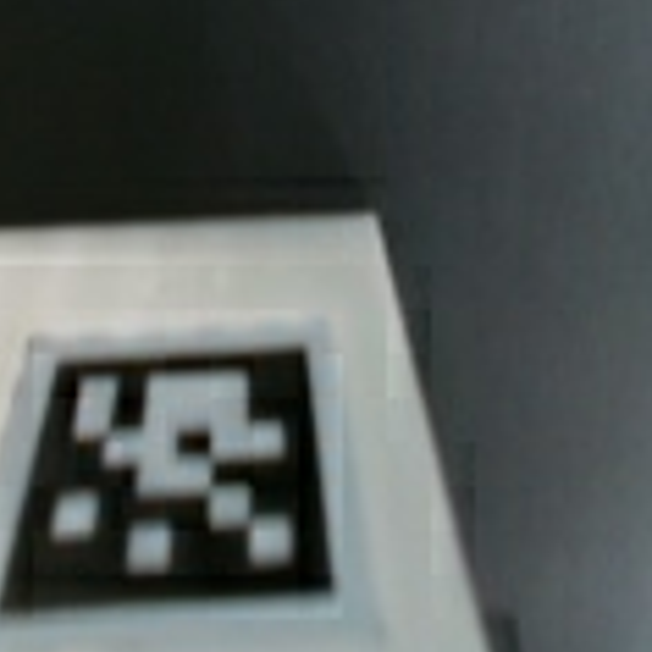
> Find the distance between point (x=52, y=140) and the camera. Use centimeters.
roughly 8.0 cm
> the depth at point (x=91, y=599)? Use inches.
roughly 2.0 in
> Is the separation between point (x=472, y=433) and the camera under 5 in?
yes
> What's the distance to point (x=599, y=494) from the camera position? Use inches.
roughly 3.7 in
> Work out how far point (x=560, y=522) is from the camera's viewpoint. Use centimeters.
roughly 9.4 cm
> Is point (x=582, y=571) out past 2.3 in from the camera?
yes
